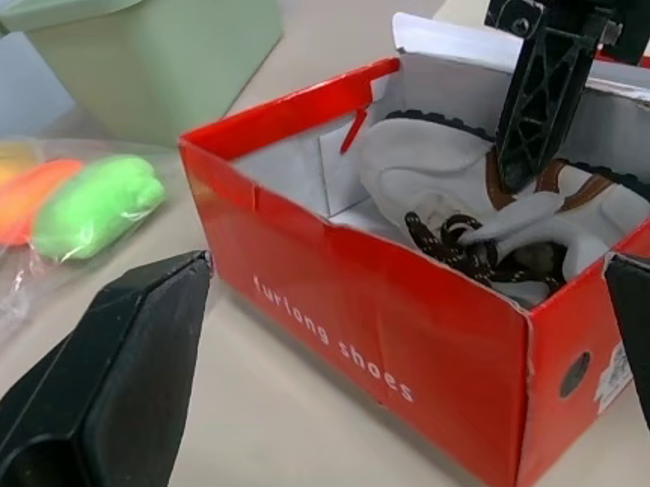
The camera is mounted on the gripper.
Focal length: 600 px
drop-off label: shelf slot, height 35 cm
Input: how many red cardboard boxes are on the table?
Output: there is one red box.
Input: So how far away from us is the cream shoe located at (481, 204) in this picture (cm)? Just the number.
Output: 25.2
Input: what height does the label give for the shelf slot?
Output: 35 cm
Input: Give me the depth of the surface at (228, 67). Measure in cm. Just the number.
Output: 52.3
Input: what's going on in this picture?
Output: a gripper is positioned around an open red box with white and brown footwear inside, next to a green bin and some bright items in clear plastic on a pale surface.
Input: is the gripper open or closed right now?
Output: it's open
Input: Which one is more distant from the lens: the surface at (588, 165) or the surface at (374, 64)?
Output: surface at (374, 64)
